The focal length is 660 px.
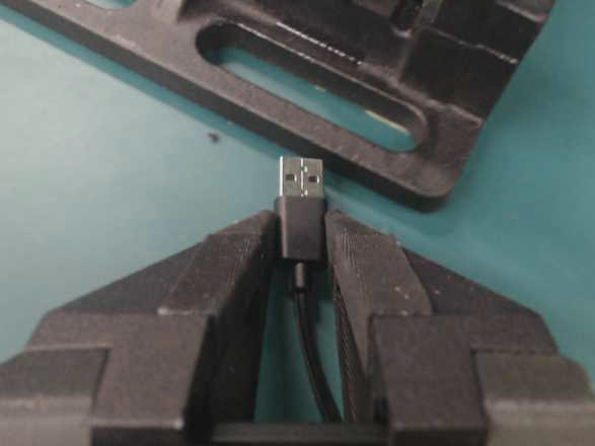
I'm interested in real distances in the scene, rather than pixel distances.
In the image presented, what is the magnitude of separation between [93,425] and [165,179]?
112 millimetres

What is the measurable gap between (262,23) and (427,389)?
14.7 centimetres

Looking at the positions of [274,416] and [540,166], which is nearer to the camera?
[274,416]

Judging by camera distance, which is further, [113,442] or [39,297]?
[39,297]

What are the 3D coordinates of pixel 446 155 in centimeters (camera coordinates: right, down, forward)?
(4.3, -1.9, 18.9)

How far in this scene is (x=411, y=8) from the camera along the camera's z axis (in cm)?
18.8

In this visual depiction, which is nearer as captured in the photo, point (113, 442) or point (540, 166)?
point (113, 442)

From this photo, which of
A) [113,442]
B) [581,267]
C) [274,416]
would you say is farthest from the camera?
[581,267]

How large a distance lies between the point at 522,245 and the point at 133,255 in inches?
4.35

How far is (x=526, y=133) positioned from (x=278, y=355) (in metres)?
0.111

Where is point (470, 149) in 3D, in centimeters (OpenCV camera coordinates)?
(5.0, -2.1, 19.1)

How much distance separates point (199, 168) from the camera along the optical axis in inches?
7.15

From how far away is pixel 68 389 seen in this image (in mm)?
75

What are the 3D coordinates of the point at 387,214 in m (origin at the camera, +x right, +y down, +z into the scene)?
(0.026, -0.002, 0.187)

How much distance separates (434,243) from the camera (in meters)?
0.185

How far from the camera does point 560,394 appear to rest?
0.074 meters

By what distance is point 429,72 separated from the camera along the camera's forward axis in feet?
0.626

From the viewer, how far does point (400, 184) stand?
181 millimetres

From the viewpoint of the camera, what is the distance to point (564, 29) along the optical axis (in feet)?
0.776

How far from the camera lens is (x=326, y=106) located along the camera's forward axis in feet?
0.658

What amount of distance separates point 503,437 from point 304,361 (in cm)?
9.9

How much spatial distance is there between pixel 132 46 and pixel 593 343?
0.153 meters

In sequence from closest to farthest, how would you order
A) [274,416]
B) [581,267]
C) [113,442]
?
[113,442]
[274,416]
[581,267]
